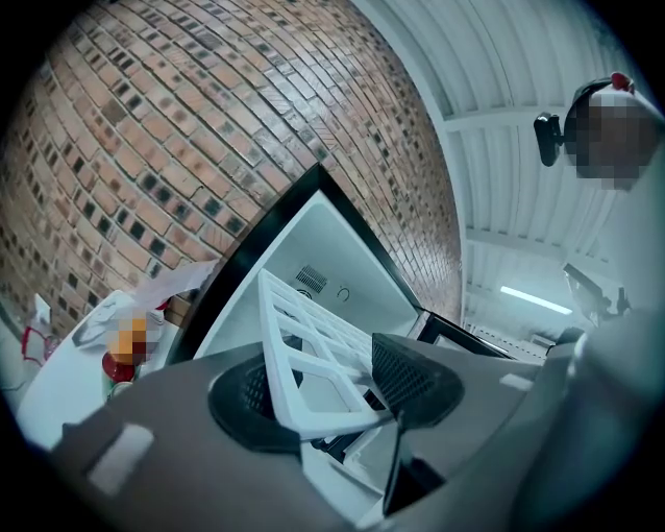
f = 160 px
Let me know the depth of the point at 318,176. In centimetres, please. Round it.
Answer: 15 cm.
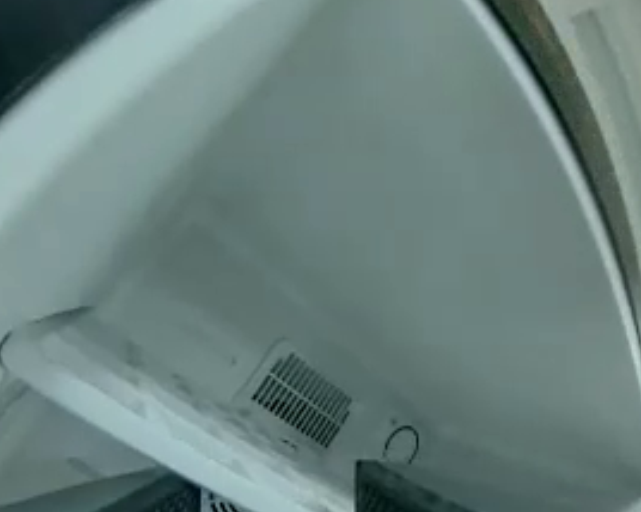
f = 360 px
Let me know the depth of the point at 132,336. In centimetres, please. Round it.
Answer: 21 cm.
